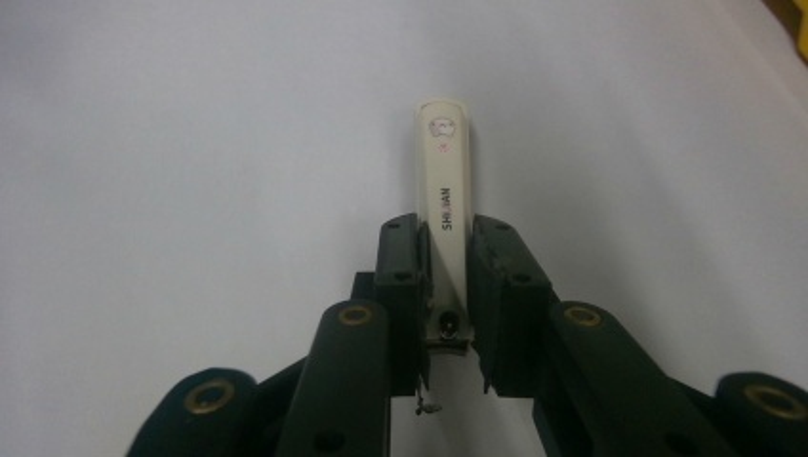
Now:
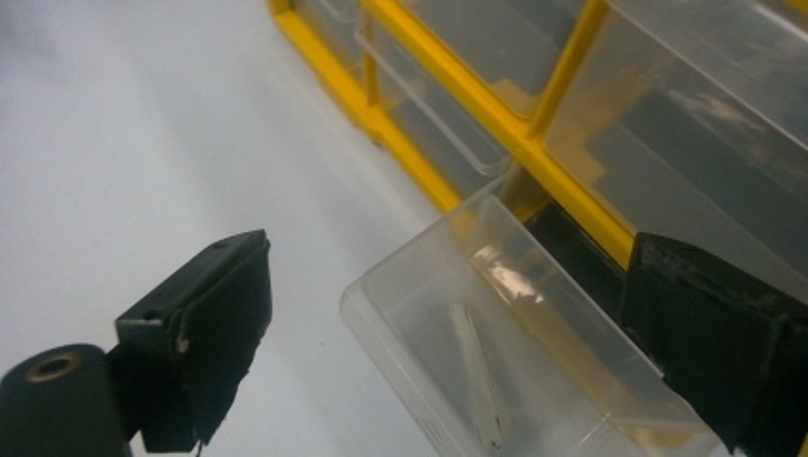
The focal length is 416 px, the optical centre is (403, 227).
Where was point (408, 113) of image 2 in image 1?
out of view
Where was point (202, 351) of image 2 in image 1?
on the gripper
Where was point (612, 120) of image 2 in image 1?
out of view
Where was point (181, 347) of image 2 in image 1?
on the gripper
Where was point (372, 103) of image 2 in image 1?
out of view
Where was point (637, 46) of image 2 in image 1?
out of view
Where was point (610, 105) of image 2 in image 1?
out of view
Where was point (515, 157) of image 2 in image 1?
out of view
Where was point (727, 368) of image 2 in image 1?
on the gripper
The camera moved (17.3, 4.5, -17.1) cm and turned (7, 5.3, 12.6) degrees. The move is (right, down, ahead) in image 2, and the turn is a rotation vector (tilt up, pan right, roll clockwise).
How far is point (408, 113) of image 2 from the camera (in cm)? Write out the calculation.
Match in image 1: out of view, so can't triangulate
Estimated depth ≈ 25.5 cm
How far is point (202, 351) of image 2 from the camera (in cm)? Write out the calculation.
Match in image 1: it moves with the camera, so can't triangulate
Estimated depth ≈ 6.6 cm
